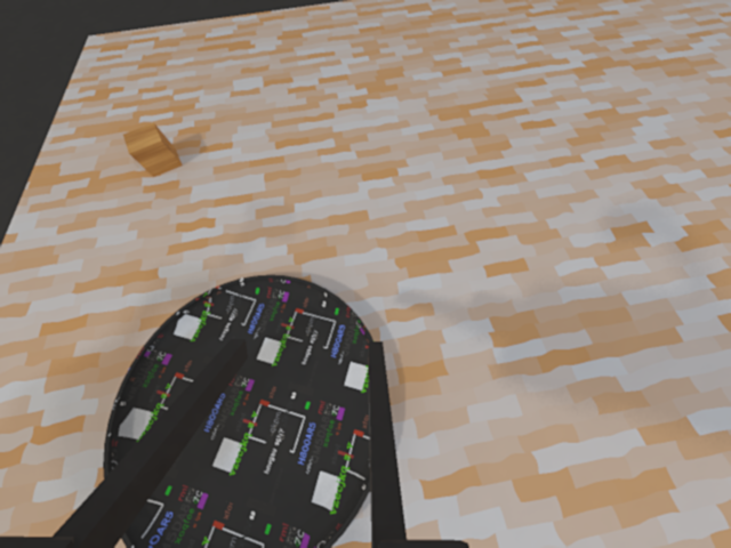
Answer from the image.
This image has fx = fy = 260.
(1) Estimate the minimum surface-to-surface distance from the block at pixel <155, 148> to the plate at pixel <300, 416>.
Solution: Roughly 167mm.
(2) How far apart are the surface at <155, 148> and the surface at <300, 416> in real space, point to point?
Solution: Roughly 288mm.
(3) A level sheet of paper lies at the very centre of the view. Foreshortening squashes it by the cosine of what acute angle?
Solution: Roughly 23 deg.
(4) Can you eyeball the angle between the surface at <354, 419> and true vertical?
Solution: Roughly 90 deg.
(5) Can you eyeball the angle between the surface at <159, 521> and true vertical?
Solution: Roughly 67 deg.
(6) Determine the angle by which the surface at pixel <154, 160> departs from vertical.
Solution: Roughly 0 deg.
